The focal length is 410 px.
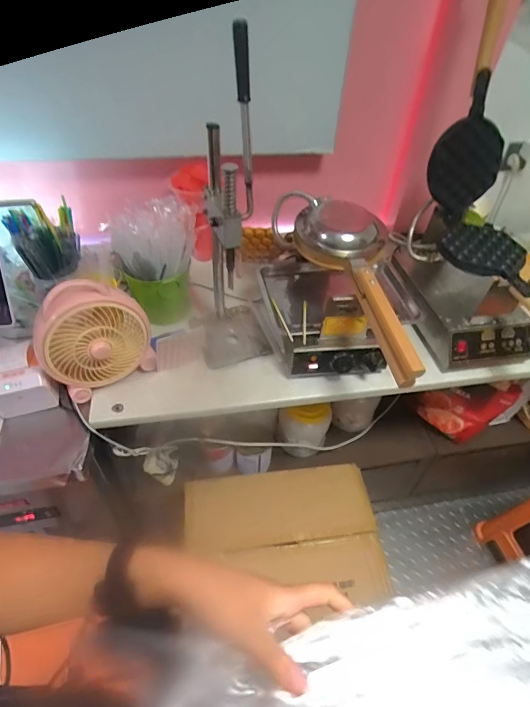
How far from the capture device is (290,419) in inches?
44.19

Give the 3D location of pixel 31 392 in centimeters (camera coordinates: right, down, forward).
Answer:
(-45.1, 7.6, 79.8)

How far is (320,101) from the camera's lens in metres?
1.02

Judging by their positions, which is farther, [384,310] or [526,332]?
[526,332]

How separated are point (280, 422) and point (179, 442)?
27.4 centimetres

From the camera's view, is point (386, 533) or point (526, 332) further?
point (386, 533)

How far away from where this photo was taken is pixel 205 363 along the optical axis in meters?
0.90

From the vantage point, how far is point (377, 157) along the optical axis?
50.06 inches

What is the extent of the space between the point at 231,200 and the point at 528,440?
1.21m

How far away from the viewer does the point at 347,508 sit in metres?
0.98

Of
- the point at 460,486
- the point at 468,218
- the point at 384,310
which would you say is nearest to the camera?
the point at 384,310

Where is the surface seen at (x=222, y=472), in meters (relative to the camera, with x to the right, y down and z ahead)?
(-0.115, 0.323, 1.123)

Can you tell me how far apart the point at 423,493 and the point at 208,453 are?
81.7 cm

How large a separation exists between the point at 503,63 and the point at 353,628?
4.285 feet

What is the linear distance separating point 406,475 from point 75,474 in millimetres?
974

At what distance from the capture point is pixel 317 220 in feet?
2.74

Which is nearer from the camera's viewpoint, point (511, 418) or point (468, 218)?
point (468, 218)

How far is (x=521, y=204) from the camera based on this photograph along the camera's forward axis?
135.3 cm

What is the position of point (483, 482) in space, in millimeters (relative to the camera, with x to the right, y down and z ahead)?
(786, 463, 1486)

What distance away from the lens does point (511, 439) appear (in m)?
1.32

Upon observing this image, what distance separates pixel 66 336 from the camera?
0.75m

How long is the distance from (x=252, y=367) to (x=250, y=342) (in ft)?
0.21

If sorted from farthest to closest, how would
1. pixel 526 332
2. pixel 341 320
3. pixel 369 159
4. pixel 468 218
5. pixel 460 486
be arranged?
1. pixel 460 486
2. pixel 369 159
3. pixel 468 218
4. pixel 526 332
5. pixel 341 320
